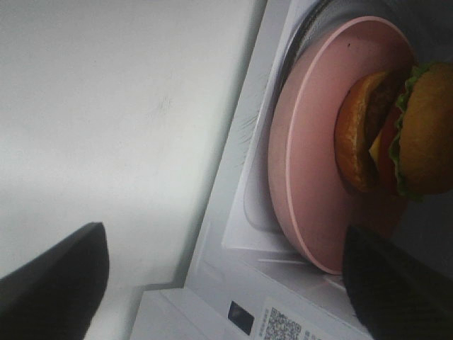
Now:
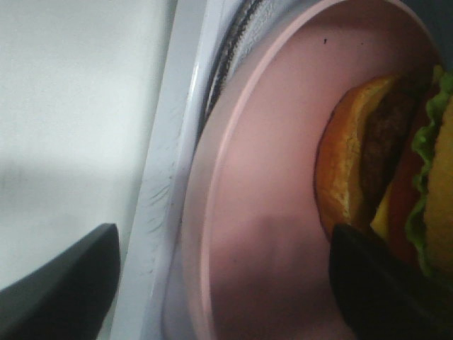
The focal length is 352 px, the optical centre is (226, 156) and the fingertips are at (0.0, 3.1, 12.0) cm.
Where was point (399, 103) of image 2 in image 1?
[390, 84]
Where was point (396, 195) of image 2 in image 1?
[384, 133]
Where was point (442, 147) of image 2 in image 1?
[411, 103]
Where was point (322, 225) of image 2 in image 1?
[336, 163]
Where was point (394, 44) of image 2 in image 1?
[389, 49]
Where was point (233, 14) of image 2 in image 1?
[302, 20]
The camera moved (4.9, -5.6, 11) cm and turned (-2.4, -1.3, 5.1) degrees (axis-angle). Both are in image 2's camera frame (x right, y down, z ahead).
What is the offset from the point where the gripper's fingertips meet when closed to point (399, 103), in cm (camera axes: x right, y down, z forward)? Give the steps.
In image 1: (390, 84)
Lens distortion: small
Without the rotation = (390, 84) rotated by (2.4, 1.3, -5.1) degrees = (394, 53)
Parallax in y = 53 - 103 = -50 px
Pixels from centre = 53 - 156 = -103 px
Depth = (focal length · move down - pixels from centre · move ahead) / parallax = (352 · (-5.6) - (-103) · 11) / (-50) = (-1971.2 - (-1133)) / (-50) = -838.2 / (-50) = 16.8 cm
Right of the camera = (x - centre x) · depth / focal length = (399 - 226) · 16.8 / 352 = 8.3 cm
Down from the camera = (y - centre y) · depth / focal length = (103 - 156) · 16.8 / 352 = -2.5 cm
Offset = (right, down, depth) - fingertips = (8.3, -2.5, 16.8) - (0.0, 3.1, 12.0) = (8.3, -5.6, 4.8) cm
Is that point where the fingertips would close? no
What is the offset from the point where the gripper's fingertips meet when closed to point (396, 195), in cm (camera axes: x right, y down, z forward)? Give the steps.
In image 1: (384, 133)
Lens distortion: small
Without the rotation = (384, 133) rotated by (2.4, 1.3, -5.1) degrees = (391, 103)
Parallax in y = 103 - 195 = -92 px
Pixels from centre = 103 - 156 = -53 px
Depth = (focal length · move down - pixels from centre · move ahead) / parallax = (352 · (-5.6) - (-53) · 11) / (-92) = (-1971.2 - (-583)) / (-92) = -1388.2 / (-92) = 15.1 cm
Right of the camera = (x - centre x) · depth / focal length = (396 - 226) · 15.1 / 352 = 7.3 cm
Down from the camera = (y - centre y) · depth / focal length = (195 - 156) · 15.1 / 352 = 1.7 cm
Offset = (right, down, depth) - fingertips = (7.3, 1.7, 15.1) - (0.0, 3.1, 12.0) = (7.3, -1.4, 3.1) cm
Is that point where the fingertips would close? no
